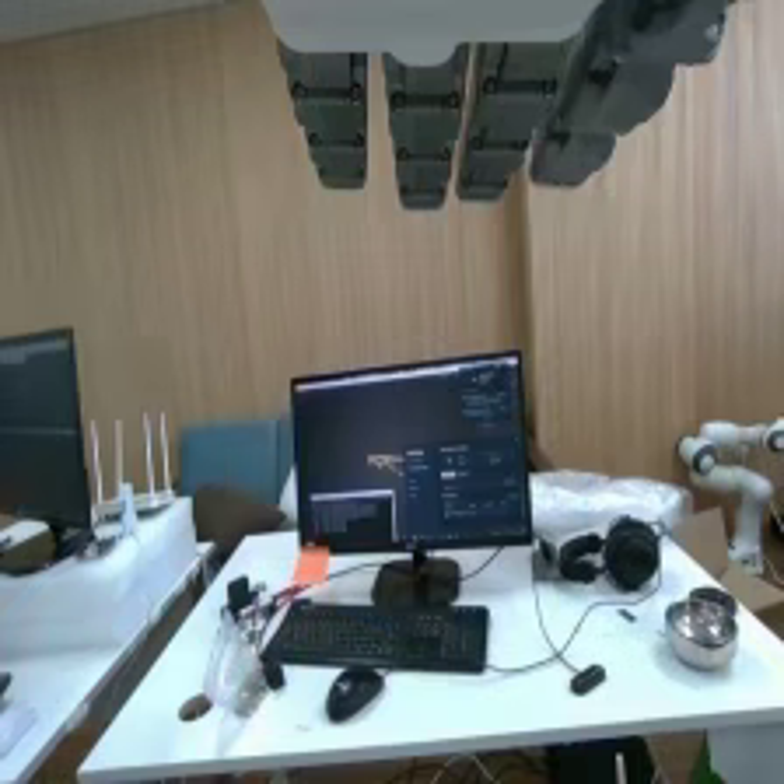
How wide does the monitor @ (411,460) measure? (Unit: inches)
21.1 inches.
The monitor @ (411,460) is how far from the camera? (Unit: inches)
44.1 inches.
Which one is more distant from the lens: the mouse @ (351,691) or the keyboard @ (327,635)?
The keyboard.
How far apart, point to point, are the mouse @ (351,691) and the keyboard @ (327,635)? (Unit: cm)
18.5 centimetres.
